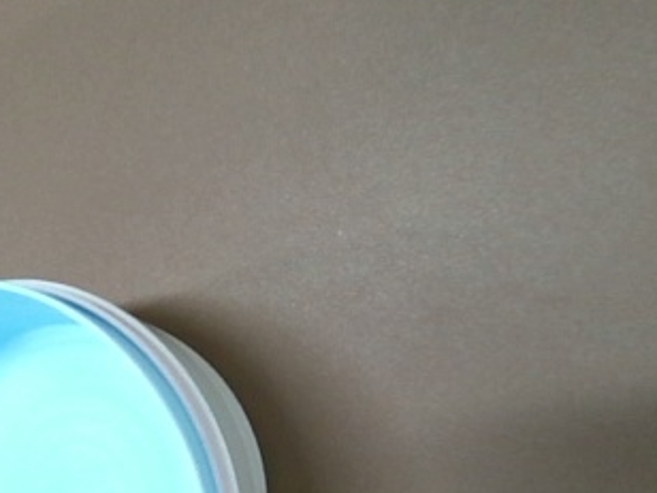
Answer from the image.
1. Could you estimate how much farther point (x=355, y=419) is from the camera than the white bowl at (x=220, y=451), in metres? Digits only.
0.038
2. How far is point (x=404, y=129) from where the picture was taken, in metres? Digits only.
0.224
3. What's the distance from my viewpoint to point (x=203, y=229), in metres? Digits only.
0.238
4. Find the depth of point (x=173, y=54). Use metres. Digits only.
0.245
5. Give me the range from the camera to point (x=626, y=276). Use metres. Digits only.
0.205
6. the depth at point (x=50, y=455), in metres? Digits only.
0.226
7. Estimate how far from the lens point (x=239, y=319) is. Use metres. Digits only.
0.232
